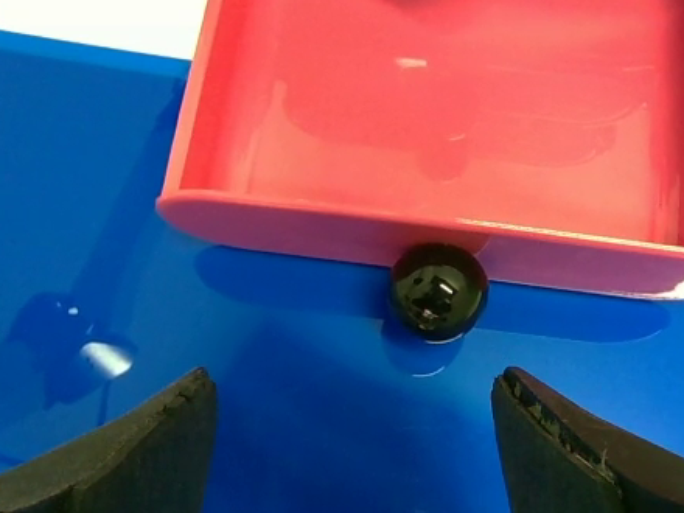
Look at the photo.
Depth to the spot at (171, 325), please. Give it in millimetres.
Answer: Approximately 216 mm.
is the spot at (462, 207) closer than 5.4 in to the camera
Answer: No.
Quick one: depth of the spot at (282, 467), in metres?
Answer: Approximately 0.20 m.
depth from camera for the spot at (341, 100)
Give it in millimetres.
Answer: Approximately 226 mm.
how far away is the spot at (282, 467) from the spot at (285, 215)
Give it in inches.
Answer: Approximately 3 in.
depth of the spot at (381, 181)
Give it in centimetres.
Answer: Approximately 22 cm.
